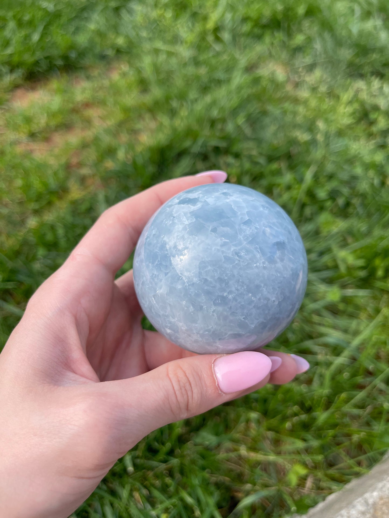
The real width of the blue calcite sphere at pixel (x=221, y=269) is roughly 65 mm.
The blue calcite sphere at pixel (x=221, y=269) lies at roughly 203 mm from the camera.
